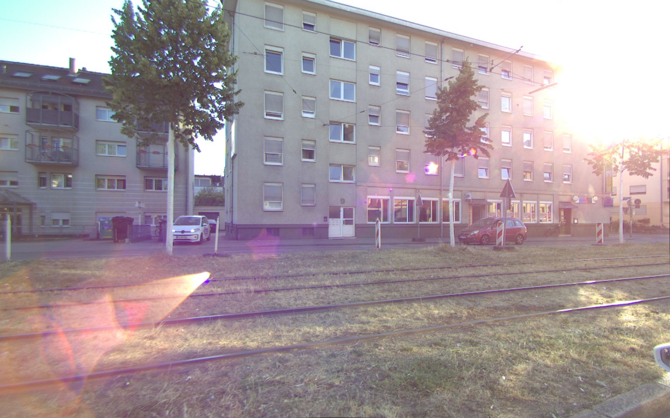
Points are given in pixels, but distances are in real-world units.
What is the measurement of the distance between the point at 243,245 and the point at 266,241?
1.70 metres

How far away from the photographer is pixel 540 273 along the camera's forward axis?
342 inches

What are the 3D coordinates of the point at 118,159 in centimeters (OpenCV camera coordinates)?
(-1955, -446, 3065)

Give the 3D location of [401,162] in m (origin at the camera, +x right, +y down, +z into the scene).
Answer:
(4.82, -3.55, 26.10)

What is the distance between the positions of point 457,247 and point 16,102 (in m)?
35.9

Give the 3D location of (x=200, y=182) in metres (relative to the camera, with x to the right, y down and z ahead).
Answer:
(-31.67, -6.51, 79.55)

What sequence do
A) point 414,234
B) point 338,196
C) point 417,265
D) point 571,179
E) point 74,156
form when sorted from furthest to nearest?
1. point 571,179
2. point 74,156
3. point 414,234
4. point 338,196
5. point 417,265

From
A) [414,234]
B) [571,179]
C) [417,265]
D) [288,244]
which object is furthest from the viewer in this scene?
[571,179]

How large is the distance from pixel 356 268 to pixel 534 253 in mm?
7914

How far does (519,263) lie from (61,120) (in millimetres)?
34470

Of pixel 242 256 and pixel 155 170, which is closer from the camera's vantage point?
pixel 242 256

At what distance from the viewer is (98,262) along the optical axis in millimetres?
8850

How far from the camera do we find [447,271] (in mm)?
8876

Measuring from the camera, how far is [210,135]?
10878 millimetres

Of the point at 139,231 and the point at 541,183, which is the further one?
the point at 541,183

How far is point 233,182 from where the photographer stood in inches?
832

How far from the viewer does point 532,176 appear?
2984 centimetres

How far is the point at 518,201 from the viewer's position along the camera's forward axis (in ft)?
95.9

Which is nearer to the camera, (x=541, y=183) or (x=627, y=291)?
(x=627, y=291)

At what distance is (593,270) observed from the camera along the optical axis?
30.4 feet

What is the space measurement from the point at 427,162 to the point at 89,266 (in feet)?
72.4

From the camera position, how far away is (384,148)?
24.1 metres

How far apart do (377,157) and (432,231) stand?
6.79 meters
